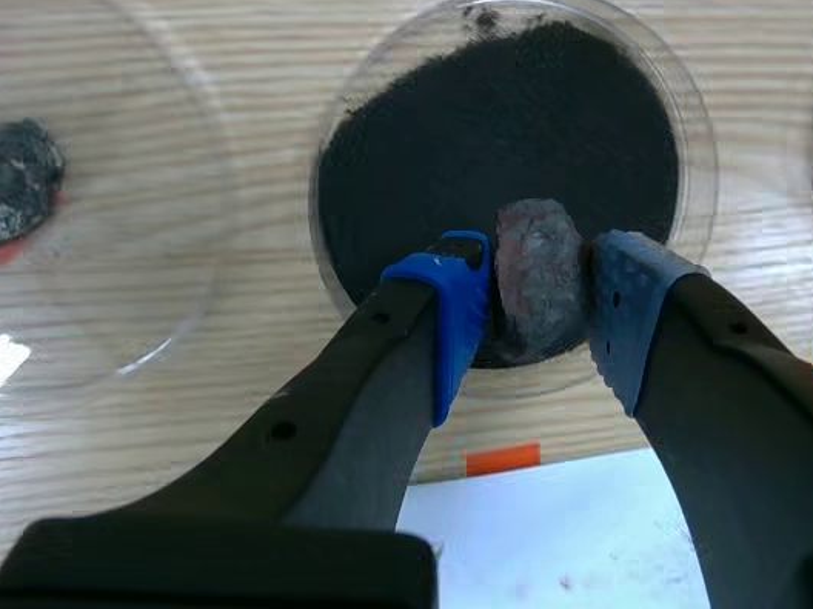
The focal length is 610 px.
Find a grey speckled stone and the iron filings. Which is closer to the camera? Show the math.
Grey speckled stone: at (13, 179), depth ≈ 10.8 cm
Iron filings: at (498, 119), depth ≈ 13.8 cm
Depths: 10.8 < 13.8
Closer: grey speckled stone
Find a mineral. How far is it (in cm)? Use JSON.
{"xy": [539, 260], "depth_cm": 13.5}
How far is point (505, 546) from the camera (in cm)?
17.6
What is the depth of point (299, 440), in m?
0.075
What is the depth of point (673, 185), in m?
0.152
